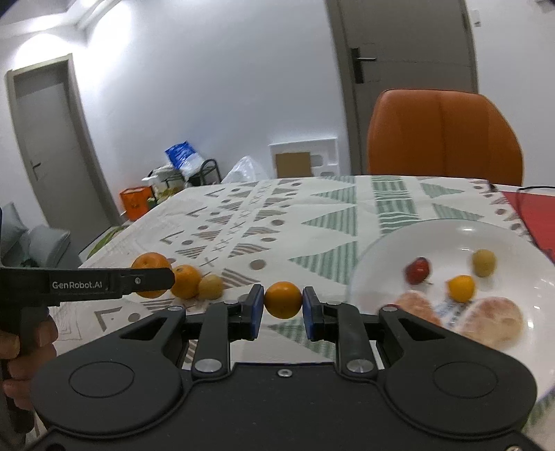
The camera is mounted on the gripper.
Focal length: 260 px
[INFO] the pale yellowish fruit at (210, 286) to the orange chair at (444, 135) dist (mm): 710
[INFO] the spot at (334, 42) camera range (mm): 1259
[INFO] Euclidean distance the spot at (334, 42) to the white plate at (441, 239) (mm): 1545
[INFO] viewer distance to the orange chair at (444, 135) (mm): 600
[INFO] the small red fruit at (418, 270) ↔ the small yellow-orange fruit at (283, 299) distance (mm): 142
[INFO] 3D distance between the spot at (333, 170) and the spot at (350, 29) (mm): 955
